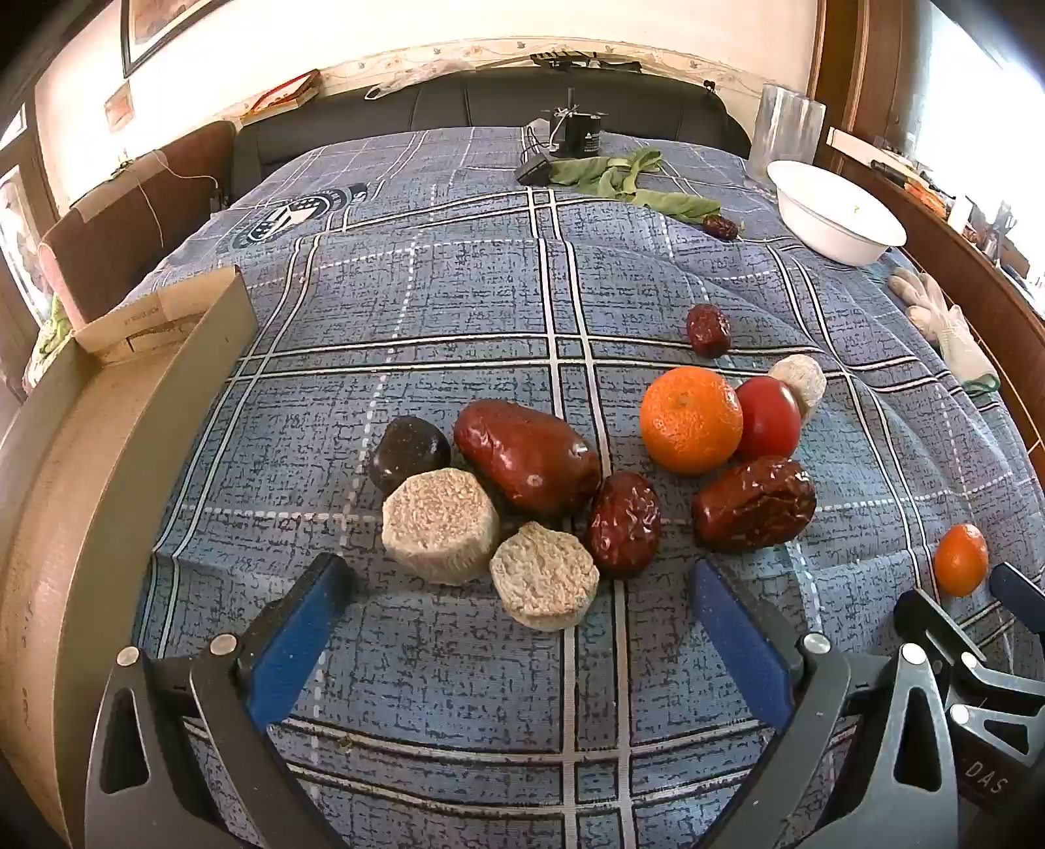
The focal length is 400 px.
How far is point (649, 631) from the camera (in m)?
0.10
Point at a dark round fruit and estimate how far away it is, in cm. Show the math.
Position in the image: (408, 450)
Edge pixels: (366, 469), (442, 432)
Apparent span = sqrt((442 - 366)^2 + (469 - 432)^2) = 85 px
Actual span ≈ 2.6 cm
Depth = focal length * actual span / apparent span = 400 * 2.6 / 85 = 12.2 cm
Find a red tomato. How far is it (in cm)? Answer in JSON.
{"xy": [770, 418], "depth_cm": 11.7}
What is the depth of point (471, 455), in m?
0.12
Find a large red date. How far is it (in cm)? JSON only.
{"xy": [526, 454], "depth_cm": 10.6}
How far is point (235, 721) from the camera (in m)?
0.04
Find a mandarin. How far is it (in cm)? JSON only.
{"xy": [691, 418], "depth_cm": 11.3}
